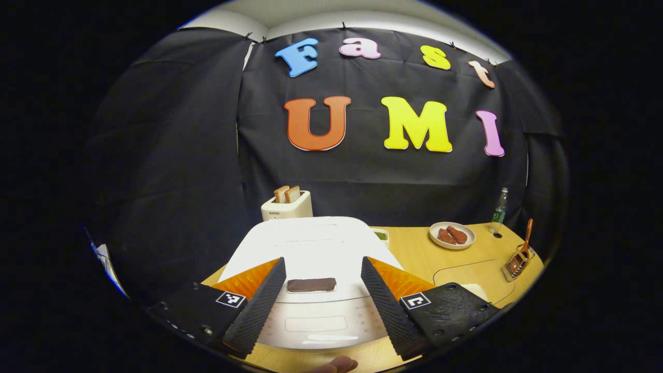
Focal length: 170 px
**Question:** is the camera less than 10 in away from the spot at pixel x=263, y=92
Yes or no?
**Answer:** No

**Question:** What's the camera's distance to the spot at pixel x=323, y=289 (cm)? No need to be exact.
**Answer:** 15 cm

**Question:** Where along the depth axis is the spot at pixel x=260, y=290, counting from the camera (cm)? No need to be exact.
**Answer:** 8 cm

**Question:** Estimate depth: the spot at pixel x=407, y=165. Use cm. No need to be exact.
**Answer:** 65 cm

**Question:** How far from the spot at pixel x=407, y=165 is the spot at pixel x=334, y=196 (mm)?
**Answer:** 356 mm

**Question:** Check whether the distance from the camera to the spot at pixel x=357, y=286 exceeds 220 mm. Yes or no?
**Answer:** No

